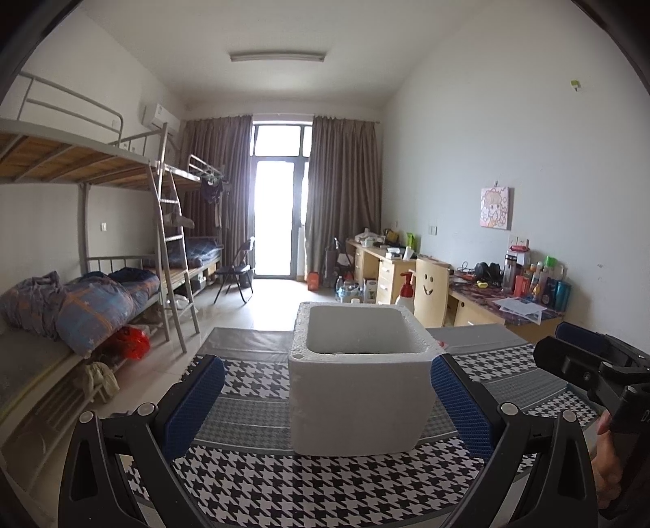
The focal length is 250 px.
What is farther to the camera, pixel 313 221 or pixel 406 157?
pixel 313 221

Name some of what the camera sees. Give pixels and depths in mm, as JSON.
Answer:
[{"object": "houndstooth tablecloth", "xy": [284, 483], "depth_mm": 225}, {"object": "white foam box", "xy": [358, 382], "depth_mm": 238}]

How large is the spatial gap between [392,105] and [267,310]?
3466 millimetres

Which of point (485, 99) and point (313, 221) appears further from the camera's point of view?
point (313, 221)

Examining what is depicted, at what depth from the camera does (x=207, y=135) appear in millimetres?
3204

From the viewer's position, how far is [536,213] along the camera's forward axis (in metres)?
1.055

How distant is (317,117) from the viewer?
11.101 feet

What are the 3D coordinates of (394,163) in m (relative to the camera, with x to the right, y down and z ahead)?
(0.962, -1.713, 3.211)

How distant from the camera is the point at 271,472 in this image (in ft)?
0.788

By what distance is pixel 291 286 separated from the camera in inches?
146.81

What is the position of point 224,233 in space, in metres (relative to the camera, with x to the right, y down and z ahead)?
(-1.580, -0.758, 3.581)

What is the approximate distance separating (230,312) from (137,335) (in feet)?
4.059

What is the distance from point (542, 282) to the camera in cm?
98.2

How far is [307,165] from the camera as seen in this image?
3695mm

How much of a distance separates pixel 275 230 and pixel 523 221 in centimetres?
346.0

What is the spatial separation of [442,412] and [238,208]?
3796 mm

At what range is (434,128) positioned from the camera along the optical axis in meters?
2.069

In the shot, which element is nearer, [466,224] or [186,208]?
[466,224]
